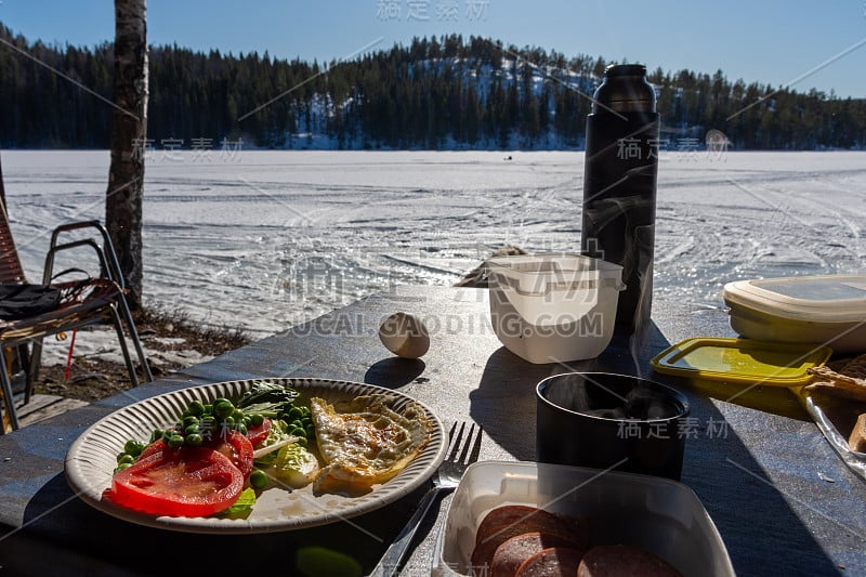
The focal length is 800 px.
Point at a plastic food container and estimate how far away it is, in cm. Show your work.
Position in the image: (553, 305)
Endpoints: (490, 300), (615, 310)
Size in pixels = sqrt((615 - 490)^2 + (310 - 300)^2) = 125 px
True size: about 11.5 cm
Distance = focal length * true size / size in pixels = 800 * 11.5 / 125 = 73.6 cm
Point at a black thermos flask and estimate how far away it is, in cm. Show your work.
Position in the image: (624, 187)
Endpoints: (621, 64), (628, 335)
Size in pixels = sqrt((628 - 621)^2 + (335 - 64)^2) = 271 px
True size: about 27.5 cm
Distance = focal length * true size / size in pixels = 800 * 27.5 / 271 = 81.2 cm
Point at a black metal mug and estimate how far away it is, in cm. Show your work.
Position in the image: (611, 423)
Endpoints: (537, 411), (685, 435)
Size in pixels = sqrt((685 - 537)^2 + (435 - 411)^2) = 150 px
True size: about 9.1 cm
Distance = focal length * true size / size in pixels = 800 * 9.1 / 150 = 48.5 cm
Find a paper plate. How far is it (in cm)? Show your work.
Position in the image: (270, 501)
Endpoints: (68, 459), (435, 466)
Size in pixels = sqrt((435 - 68)^2 + (466 - 459)^2) = 367 px
True size: about 23.1 cm
Distance = focal length * true size / size in pixels = 800 * 23.1 / 367 = 50.4 cm
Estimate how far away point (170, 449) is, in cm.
50.4
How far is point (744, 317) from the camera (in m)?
0.776
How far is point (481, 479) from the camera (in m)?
0.448
